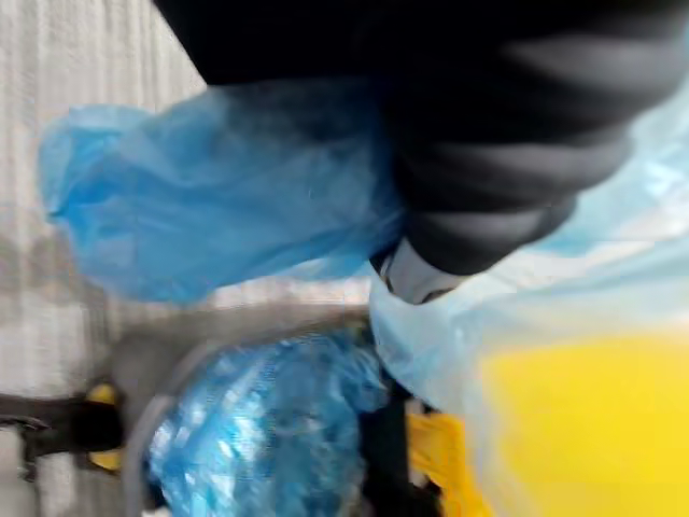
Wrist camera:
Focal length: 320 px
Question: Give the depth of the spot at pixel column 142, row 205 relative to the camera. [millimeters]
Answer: 95 millimeters

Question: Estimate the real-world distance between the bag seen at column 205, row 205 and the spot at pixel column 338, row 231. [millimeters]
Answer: 37 millimeters

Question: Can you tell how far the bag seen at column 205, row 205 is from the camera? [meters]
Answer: 0.087 meters

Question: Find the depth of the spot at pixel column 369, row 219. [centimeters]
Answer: 8.0 centimeters

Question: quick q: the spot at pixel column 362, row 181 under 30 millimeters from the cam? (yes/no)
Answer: no

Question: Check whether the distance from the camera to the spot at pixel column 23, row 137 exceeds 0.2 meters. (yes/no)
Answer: yes

